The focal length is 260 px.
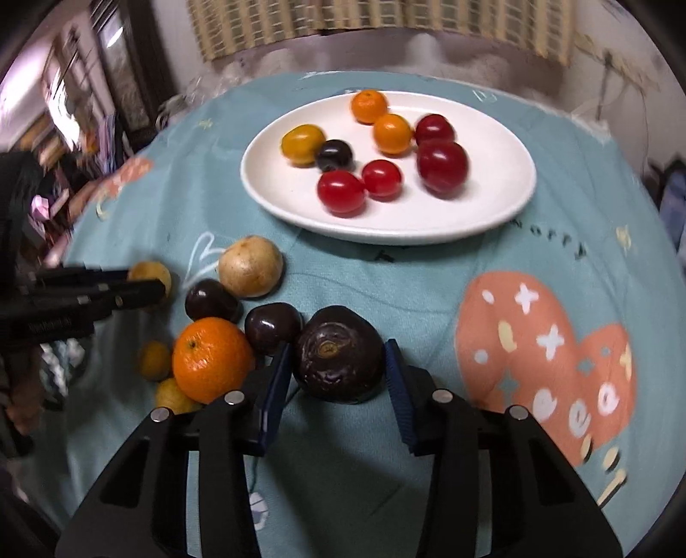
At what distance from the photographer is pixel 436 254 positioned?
6.23 inches

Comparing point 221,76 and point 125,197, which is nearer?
point 125,197

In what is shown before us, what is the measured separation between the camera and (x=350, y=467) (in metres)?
0.100

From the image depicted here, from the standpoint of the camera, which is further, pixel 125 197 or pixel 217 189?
pixel 125 197

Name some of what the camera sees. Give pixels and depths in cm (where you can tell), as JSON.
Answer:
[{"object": "pale round fruit", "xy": [251, 266], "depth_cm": 14.4}, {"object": "white oval plate", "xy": [493, 215]}, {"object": "wrinkled dark purple fruit", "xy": [338, 358], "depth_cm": 11.0}]

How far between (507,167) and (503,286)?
117mm

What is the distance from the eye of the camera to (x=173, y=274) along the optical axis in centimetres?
18.3

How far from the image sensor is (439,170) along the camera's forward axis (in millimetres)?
160

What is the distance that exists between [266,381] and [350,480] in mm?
65

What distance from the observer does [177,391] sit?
0.371 feet

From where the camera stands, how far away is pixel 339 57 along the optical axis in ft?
2.449

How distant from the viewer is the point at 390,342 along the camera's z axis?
11.4 cm

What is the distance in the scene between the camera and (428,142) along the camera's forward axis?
0.165 m

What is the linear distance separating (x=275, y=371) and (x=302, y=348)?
0.025m

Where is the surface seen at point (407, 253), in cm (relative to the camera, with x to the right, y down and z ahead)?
(4.3, -1.7, 16.1)

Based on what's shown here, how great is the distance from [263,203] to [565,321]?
206 mm

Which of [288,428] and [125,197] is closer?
[288,428]

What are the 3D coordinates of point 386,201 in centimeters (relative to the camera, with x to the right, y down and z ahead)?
(3.5, -5.8, 18.6)
